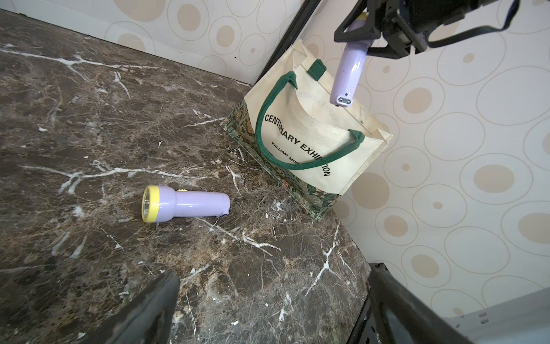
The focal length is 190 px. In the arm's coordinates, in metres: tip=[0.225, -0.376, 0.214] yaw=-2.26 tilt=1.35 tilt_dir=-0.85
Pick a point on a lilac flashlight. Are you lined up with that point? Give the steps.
Lilac flashlight: pixel (349, 68)
Going straight down, the gripper lands at: (160, 342)
Gap right in the image ≈ 0.084 m
Gap up in the image ≈ 0.270 m
Image right, in the arm's axes = (cos(yaw), sin(yaw)) = (cos(-2.26), sin(-2.26)) = (-0.636, -0.772)
Image up, in the arm's axes = (-sin(yaw), cos(yaw)) = (0.772, -0.636)
Move = gap right * image right + gap up * image up = 0.084 * (-0.636, -0.772) + 0.270 * (0.772, -0.636) = (0.155, -0.237) m
Goal = tip + move = (0.225, -0.376) + (0.155, -0.237) = (0.380, -0.613) m
Length of the move = sqrt(0.155^2 + (-0.237)^2) = 0.283 m
Lined up (within 0.02 m)? 0.283 >= 0.02, so no
